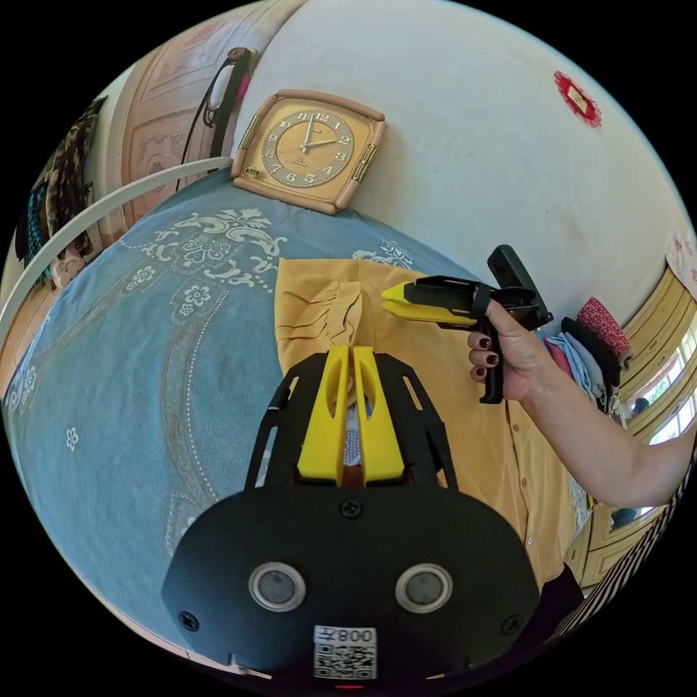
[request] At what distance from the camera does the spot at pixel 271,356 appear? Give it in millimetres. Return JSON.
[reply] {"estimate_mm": 241}
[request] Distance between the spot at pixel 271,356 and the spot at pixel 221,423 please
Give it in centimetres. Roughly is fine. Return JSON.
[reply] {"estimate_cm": 10}
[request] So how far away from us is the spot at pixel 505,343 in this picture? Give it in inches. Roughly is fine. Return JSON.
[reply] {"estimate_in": 7}
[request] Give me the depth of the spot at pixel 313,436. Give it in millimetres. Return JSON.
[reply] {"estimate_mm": 72}
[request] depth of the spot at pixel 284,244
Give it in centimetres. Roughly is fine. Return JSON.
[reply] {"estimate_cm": 38}
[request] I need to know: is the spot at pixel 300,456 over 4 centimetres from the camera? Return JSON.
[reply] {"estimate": true}
